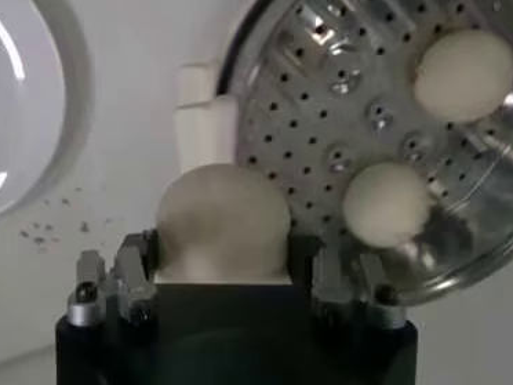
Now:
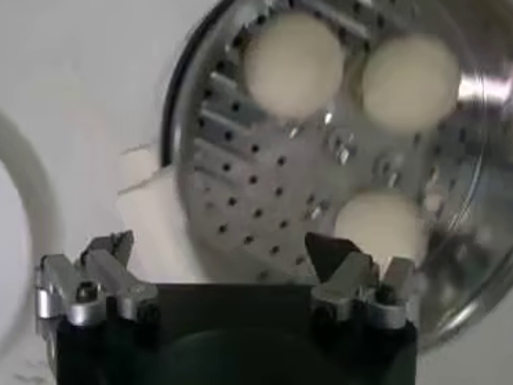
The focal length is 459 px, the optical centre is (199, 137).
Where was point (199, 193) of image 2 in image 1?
[241, 123]
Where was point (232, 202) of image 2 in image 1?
[268, 138]
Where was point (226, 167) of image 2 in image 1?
[273, 107]
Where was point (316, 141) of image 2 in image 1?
[360, 105]
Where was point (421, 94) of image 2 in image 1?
[473, 91]
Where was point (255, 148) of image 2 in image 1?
[305, 96]
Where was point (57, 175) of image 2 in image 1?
[100, 64]
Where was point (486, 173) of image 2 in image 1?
[497, 173]
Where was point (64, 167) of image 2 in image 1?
[108, 58]
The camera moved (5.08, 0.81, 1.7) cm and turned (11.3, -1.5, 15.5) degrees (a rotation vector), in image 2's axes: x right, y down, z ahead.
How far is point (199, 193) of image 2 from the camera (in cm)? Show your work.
In image 1: (241, 123)
Lens distortion: small
Corrected for the turn = (241, 123) rotated by (-11.3, 1.5, -15.5) degrees = (261, 201)
Shift in x = 261 - 199 = 62 px
Pixels from centre = 261 - 199 = 62 px
Depth = (focal length * move right - pixels from centre * move ahead) / shift = (459 * 5.08 - 62 * 1.7) / 62 = (2331.72 - 105.4) / 62 = 2226.32 / 62 = 35.9 cm
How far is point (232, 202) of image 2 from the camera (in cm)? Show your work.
In image 1: (268, 138)
Lens distortion: small
Corrected for the turn = (268, 138) rotated by (-11.3, 1.5, -15.5) degrees = (292, 208)
Shift in x = 292 - 232 = 60 px
Pixels from centre = 292 - 199 = 93 px
Depth = (focal length * move right - pixels from centre * move ahead) / shift = (459 * 5.08 - 93 * 1.7) / 60 = (2331.72 - 158.1) / 60 = 2173.62 / 60 = 36.2 cm
